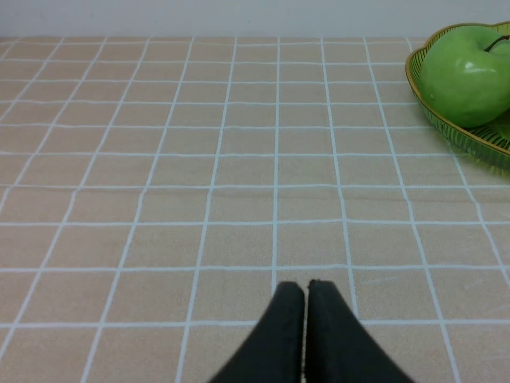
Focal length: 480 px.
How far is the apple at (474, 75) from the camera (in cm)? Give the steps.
Real size ≈ 7.7 cm
Edges: (438, 39), (507, 108)
Size in the image = √((507 − 438)² + (108 − 39)²) = 98 px
Distance from the camera = focal length × real size ÷ size in the image = 480 × 7.7 ÷ 98 = 37.7 cm
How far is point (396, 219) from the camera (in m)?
0.33
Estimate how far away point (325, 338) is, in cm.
8.7
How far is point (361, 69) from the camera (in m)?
0.49
